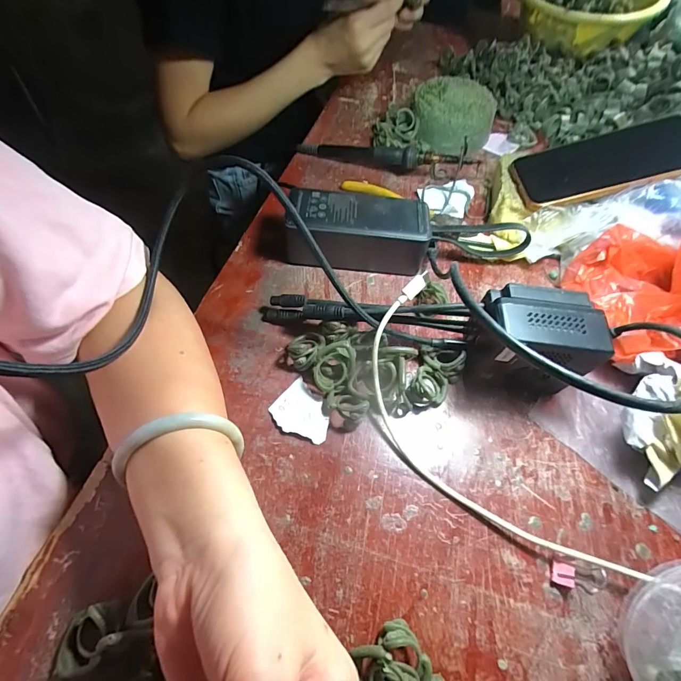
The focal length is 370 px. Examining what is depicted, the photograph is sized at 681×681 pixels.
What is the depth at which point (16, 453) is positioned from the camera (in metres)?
0.205

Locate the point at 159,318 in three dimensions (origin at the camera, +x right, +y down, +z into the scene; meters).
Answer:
(-0.121, -0.015, 0.248)

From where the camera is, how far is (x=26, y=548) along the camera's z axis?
8.88 inches

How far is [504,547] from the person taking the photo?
24.6cm

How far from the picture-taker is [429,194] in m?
0.451

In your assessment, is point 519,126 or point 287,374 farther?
point 519,126

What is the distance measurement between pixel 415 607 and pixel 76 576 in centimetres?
20.4

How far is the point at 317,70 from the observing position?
20.35 inches

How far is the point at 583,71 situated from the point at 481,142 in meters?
0.265

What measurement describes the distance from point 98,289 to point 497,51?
2.316 ft

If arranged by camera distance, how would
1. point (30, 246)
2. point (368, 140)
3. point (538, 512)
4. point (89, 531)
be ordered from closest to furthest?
1. point (30, 246)
2. point (89, 531)
3. point (538, 512)
4. point (368, 140)

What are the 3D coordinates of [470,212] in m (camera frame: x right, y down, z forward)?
(0.153, -0.151, 0.437)

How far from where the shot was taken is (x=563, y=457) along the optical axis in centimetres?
28.1

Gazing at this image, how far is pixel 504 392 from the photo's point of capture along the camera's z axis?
305 millimetres

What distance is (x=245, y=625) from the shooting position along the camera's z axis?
136mm

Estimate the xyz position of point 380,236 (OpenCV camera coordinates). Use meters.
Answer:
(0.036, -0.094, 0.335)

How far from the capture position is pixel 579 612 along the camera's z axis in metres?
0.229

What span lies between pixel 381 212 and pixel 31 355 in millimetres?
289

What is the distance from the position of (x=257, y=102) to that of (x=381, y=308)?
1.264ft

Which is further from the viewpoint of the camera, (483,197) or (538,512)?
(483,197)

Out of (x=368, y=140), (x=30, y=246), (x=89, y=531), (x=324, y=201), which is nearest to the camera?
(x=30, y=246)

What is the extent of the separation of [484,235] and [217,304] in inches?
11.62

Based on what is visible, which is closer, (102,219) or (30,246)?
(30,246)
